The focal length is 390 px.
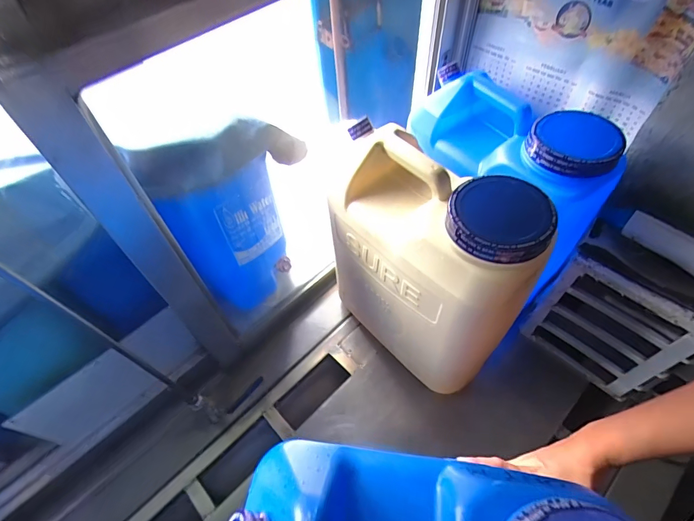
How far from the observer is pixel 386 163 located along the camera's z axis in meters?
0.549

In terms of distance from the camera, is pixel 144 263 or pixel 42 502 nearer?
pixel 144 263

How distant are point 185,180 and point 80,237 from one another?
0.564ft

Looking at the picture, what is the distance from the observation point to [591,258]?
2.005 ft

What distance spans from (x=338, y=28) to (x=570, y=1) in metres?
0.624

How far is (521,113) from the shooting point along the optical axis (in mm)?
577

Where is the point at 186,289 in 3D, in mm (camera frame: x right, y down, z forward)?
(-240, 44, 588)

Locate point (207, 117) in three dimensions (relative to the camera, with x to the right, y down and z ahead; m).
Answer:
(-0.612, -0.628, 1.736)

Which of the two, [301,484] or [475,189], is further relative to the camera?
[475,189]

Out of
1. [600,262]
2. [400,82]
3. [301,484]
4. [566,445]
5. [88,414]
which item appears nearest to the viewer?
[301,484]

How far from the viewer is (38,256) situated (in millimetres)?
540

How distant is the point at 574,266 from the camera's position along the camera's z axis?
1.992 ft

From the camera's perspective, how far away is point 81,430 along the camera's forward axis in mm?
675

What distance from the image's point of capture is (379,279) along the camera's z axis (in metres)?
0.585

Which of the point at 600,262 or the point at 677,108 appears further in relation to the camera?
the point at 600,262

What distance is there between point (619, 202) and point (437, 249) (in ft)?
1.222

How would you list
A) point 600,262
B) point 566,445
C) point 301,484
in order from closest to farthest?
point 301,484 → point 566,445 → point 600,262

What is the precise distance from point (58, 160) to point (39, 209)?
0.226 meters

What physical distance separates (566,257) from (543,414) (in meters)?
0.304

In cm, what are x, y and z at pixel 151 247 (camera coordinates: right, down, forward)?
(-24.3, -1.7, 49.0)

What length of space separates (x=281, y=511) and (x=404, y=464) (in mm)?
128

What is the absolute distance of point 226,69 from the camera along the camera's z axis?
1.460 metres

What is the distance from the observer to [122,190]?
1.351 feet
